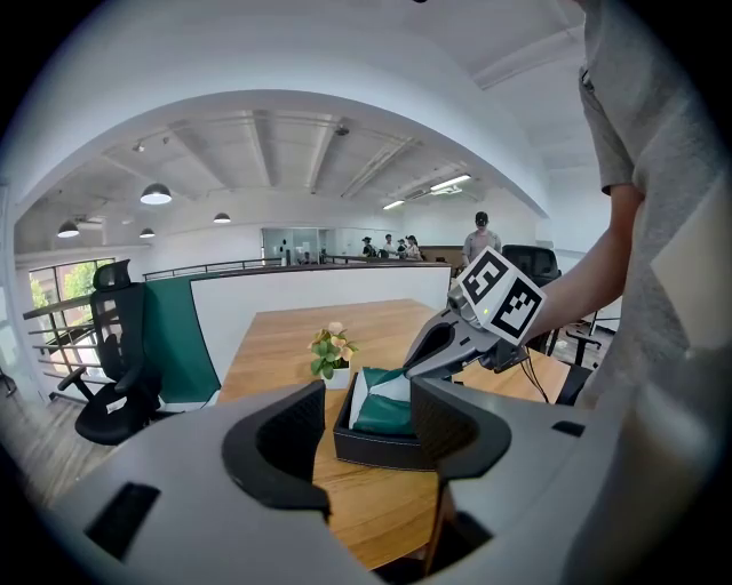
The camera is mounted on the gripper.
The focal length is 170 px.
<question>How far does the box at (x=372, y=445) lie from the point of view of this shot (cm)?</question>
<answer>18.6</answer>
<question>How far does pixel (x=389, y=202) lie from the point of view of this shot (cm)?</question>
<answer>584.6</answer>
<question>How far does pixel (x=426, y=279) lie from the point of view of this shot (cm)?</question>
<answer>128.4</answer>
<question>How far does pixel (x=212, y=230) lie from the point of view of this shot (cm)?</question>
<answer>456.2</answer>
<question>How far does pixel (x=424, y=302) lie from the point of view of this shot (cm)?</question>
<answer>133.6</answer>
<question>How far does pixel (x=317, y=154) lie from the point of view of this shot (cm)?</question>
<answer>344.6</answer>
